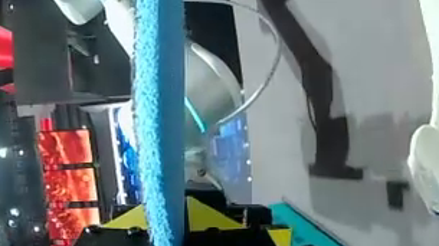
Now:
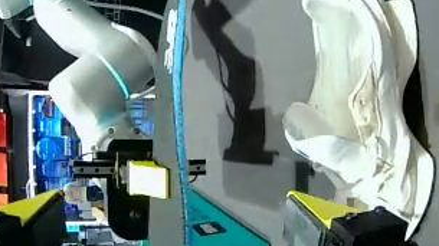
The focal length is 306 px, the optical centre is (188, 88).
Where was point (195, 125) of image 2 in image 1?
[277, 136]
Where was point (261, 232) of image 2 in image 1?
out of view
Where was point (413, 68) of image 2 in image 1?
out of view
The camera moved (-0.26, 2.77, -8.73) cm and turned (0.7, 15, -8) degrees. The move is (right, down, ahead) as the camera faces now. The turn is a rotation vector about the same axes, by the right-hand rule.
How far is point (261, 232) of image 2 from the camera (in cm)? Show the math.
Match in image 1: out of view, so can't triangulate
Estimated depth ~ 49.5 cm
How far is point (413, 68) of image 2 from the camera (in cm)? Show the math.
Match in image 1: out of view, so can't triangulate
Estimated depth ~ 25.7 cm
